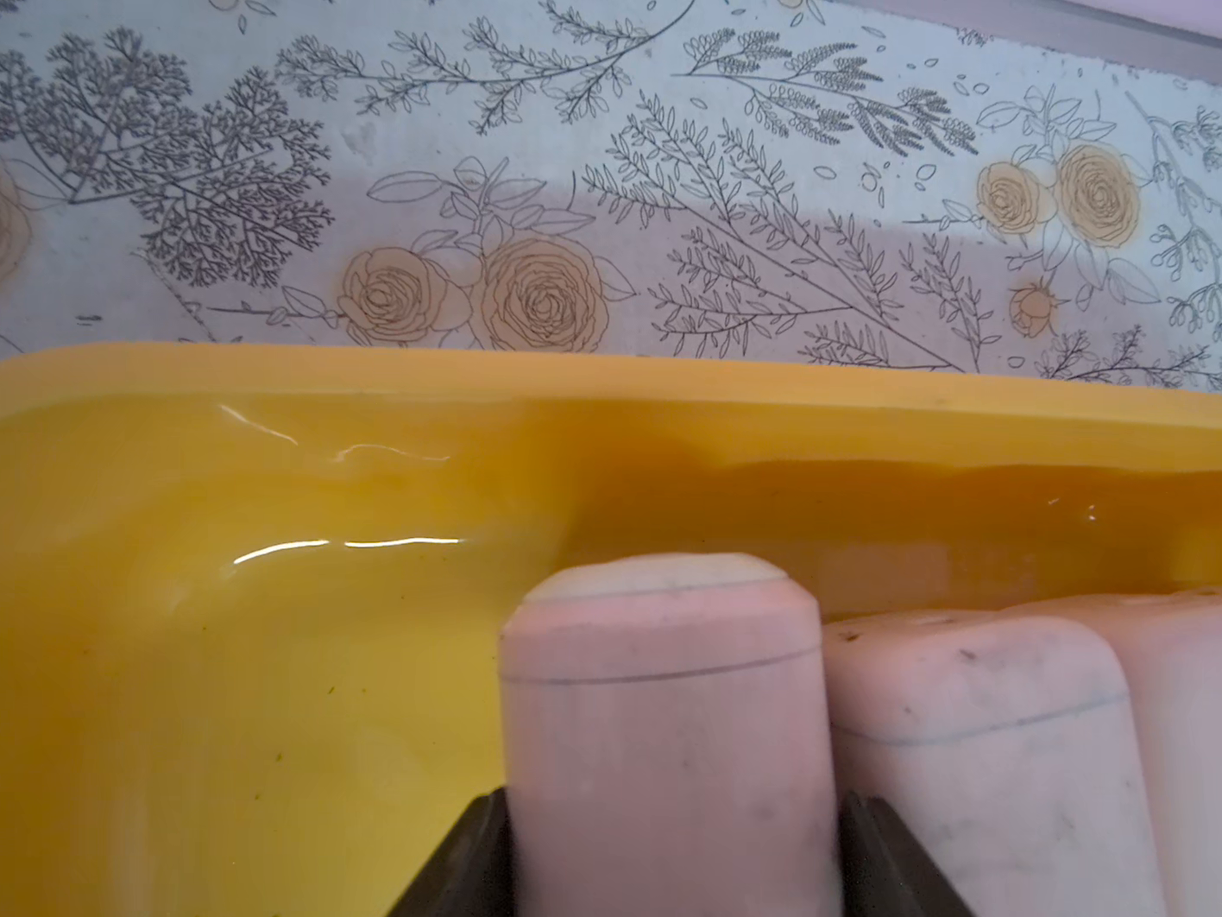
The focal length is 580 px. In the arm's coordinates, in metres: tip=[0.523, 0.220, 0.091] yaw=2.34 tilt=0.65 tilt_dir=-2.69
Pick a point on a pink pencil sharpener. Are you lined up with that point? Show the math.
Pink pencil sharpener: at (666, 683)
Spot straight below the gripper: (670, 839)
Gap right in the picture ≈ -0.005 m
Gap up in the picture ≈ 0.025 m
Picture right, in the arm's axes = (cos(yaw), sin(yaw)) = (cos(2.34), sin(2.34)) = (-0.696, 0.718)
Picture up, in the arm's axes = (-sin(yaw), cos(yaw)) = (-0.718, -0.696)
Move = gap right × picture right + gap up × picture up = -0.005 × (-0.696, 0.718) + 0.025 × (-0.718, -0.696) = (-0.014, -0.021) m
New position = tip + move = (0.523, 0.220) + (-0.014, -0.021) = (0.509, 0.199) m
Distance to move = √((-0.014)² + (-0.021)²) = 0.025 m
Lined up (within 0.02 m)? 0.025 ≥ 0.02, so no
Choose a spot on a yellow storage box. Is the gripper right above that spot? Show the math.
Yellow storage box: at (476, 377)
Spot straight below the gripper: (670, 839)
Gap right in the picture ≈ -0.034 m
Gap up in the picture ≈ 0.070 m
Picture right, in the arm's axes = (cos(yaw), sin(yaw)) = (cos(2.34), sin(2.34)) = (-0.696, 0.718)
Picture up, in the arm's axes = (-sin(yaw), cos(yaw)) = (-0.718, -0.696)
Move = gap right × picture right + gap up × picture up = -0.034 × (-0.696, 0.718) + 0.070 × (-0.718, -0.696) = (-0.027, -0.073) m
New position = tip + move = (0.523, 0.220) + (-0.027, -0.073) = (0.496, 0.147) m
Distance to move = √((-0.027)² + (-0.073)²) = 0.078 m
Lined up (within 0.02 m)? 0.078 ≥ 0.02, so no
